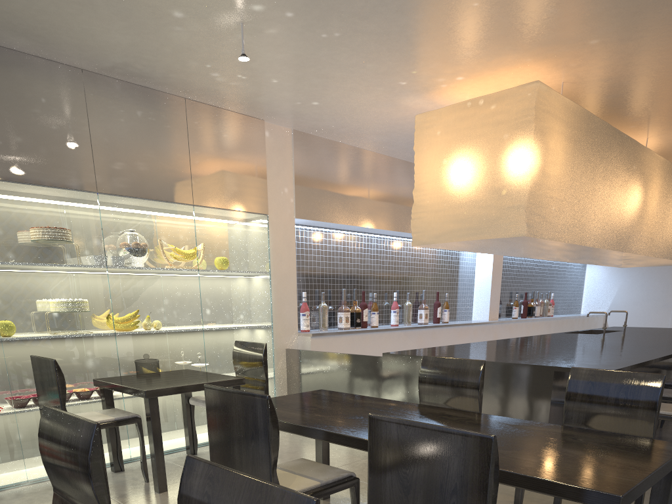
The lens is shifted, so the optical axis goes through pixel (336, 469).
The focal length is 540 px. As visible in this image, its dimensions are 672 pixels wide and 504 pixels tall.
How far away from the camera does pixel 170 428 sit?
207cm

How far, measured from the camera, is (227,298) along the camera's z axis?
2127 millimetres

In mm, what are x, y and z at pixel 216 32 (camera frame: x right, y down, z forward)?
(-310, -1131, 1398)

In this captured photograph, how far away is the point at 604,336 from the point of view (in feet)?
9.23

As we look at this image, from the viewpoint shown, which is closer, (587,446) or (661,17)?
(587,446)

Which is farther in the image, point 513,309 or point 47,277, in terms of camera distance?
point 513,309

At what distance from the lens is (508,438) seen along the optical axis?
39.0 inches

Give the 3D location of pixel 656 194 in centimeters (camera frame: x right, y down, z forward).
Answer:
(146, -125, 246)

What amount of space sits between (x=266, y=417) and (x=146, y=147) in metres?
1.42

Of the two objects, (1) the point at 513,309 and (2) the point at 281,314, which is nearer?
(2) the point at 281,314

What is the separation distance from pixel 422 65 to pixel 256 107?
65cm

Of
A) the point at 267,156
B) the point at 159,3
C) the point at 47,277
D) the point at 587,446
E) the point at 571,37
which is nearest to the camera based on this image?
the point at 587,446

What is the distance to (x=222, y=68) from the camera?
1616 mm

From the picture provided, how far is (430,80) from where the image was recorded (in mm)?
1715

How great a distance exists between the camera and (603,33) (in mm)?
1421

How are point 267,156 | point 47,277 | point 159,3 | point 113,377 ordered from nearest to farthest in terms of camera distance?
1. point 159,3
2. point 47,277
3. point 113,377
4. point 267,156

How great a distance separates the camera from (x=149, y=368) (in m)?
1.95

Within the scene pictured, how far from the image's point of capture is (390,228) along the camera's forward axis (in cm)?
273

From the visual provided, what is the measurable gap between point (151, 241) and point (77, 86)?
46 centimetres

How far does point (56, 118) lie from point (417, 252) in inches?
79.5

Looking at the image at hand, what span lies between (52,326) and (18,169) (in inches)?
17.2

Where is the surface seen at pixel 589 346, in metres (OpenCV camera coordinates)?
(1.04, -0.50, 2.22)

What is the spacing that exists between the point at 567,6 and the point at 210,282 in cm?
134
